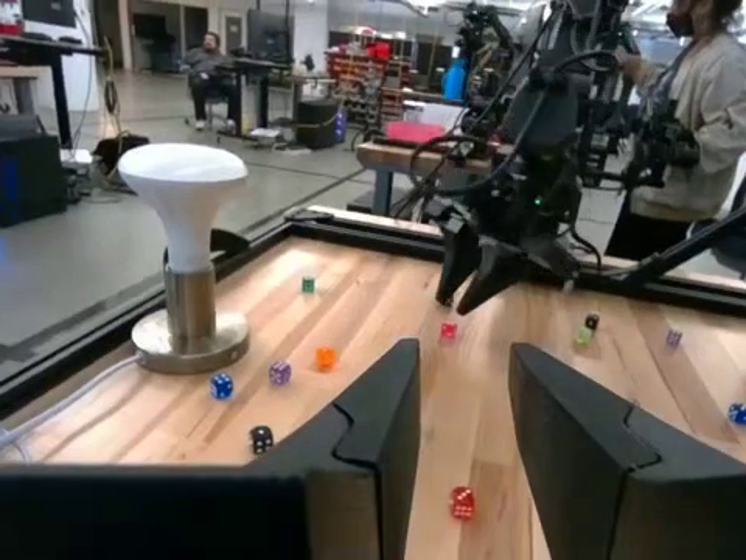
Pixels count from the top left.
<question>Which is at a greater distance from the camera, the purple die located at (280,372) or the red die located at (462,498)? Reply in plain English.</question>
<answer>The purple die, by depth.</answer>
